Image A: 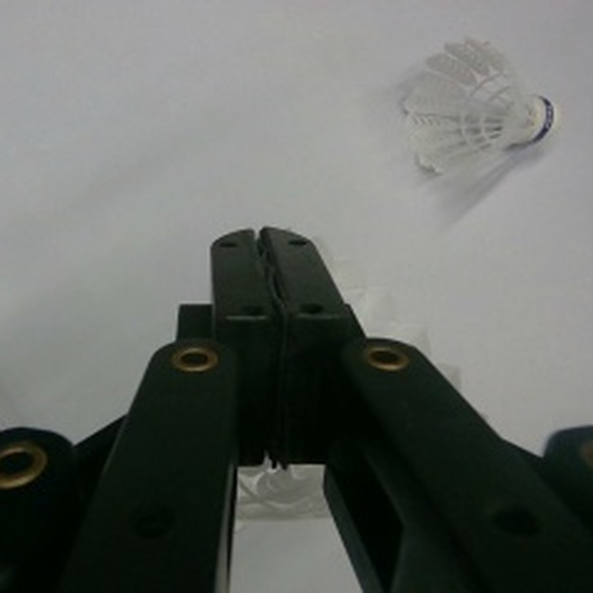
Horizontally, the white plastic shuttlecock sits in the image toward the right.
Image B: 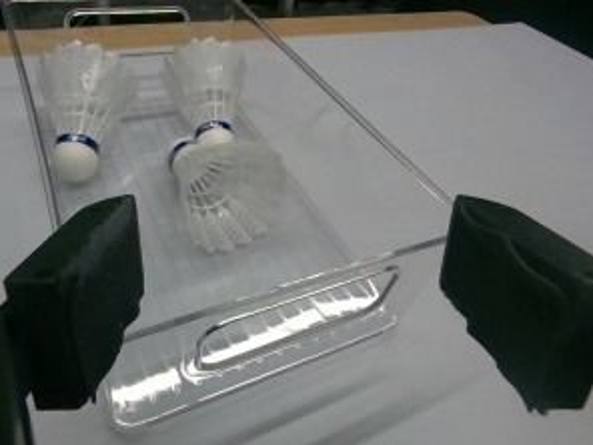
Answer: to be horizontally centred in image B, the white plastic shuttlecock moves right.
